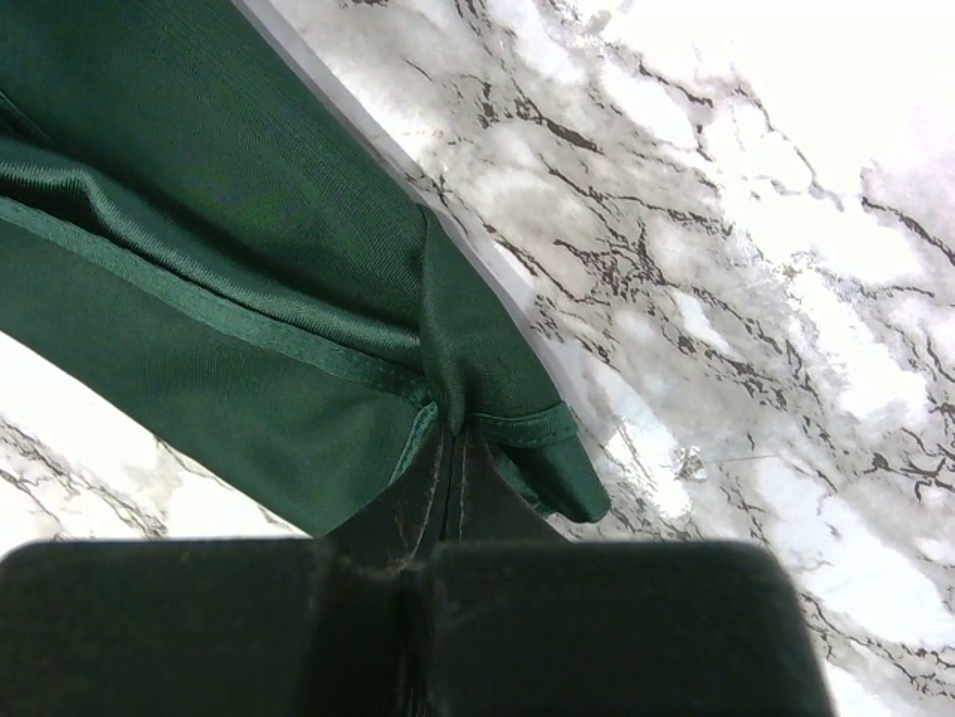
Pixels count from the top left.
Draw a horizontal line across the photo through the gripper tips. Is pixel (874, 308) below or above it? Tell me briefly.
Pixel (874, 308) appears above the gripper tips in the photo.
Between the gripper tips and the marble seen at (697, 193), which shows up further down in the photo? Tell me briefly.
In the photo, the gripper tips appear further down.
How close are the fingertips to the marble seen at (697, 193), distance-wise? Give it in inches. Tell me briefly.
3.2 inches in a straight line.
